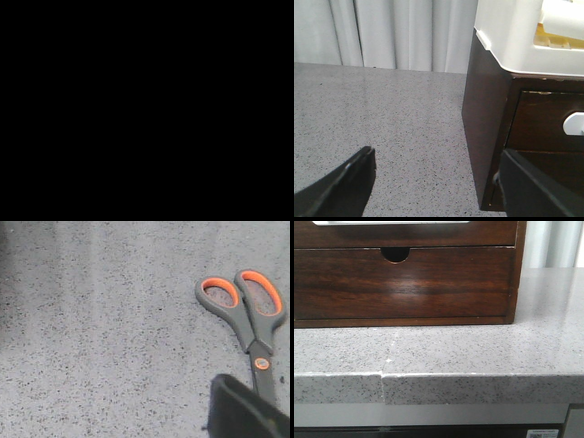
Q1. Robot self-check: advance 10 centimetres in gripper direction; still short of the scissors near x=248, y=323? Answer yes or no.
A1. yes

Q2. How big is the sideways gap from the hand to the scissors near x=248, y=323, and which way in centimeters? Leave out the unit. Count right as positive.
A2. 13.8

